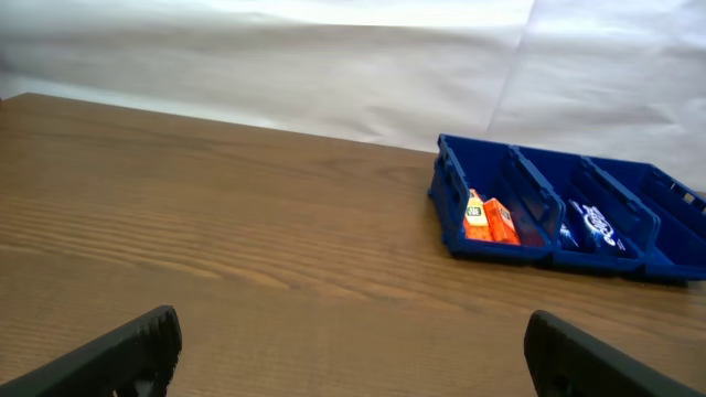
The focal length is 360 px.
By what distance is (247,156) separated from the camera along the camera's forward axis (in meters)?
0.520

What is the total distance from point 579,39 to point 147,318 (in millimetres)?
616

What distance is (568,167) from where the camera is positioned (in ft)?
1.524

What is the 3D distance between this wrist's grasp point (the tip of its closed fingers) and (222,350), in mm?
204

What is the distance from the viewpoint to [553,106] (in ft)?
1.811

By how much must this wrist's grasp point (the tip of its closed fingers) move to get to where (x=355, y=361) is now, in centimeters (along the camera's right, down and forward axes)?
(0.8, 8.6, 17.2)

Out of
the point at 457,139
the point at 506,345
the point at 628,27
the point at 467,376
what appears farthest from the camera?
the point at 628,27

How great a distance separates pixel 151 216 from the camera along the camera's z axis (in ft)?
1.241

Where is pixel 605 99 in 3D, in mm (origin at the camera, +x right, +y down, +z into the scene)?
(398, -153, 542)

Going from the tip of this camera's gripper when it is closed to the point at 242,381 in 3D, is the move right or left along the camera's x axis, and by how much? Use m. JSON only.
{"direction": "left", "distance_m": 0.071}

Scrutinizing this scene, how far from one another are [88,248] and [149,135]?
0.853 feet

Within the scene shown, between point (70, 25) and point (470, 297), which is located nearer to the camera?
point (470, 297)

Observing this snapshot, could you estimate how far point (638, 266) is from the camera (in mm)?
365

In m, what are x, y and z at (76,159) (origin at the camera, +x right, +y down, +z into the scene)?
(-0.344, -0.051, 0.453)

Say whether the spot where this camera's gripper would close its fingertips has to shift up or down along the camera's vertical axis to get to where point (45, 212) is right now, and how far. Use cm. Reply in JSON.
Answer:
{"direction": "up", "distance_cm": 2.3}

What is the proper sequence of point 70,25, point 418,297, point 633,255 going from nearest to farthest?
point 418,297 < point 633,255 < point 70,25

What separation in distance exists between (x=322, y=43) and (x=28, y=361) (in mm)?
484

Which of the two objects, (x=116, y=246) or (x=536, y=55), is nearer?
(x=116, y=246)

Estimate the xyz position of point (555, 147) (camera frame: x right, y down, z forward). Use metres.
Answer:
(0.348, -0.087, 0.587)

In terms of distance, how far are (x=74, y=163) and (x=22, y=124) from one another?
0.158 m

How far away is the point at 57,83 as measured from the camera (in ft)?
1.968

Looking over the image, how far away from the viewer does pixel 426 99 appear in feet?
1.833

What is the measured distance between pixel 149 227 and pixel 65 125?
303 mm

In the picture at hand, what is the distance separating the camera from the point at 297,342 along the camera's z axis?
276mm

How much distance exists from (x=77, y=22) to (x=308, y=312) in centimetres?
58.6

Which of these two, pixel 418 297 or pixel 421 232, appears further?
pixel 421 232

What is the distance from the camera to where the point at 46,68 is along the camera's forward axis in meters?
0.589
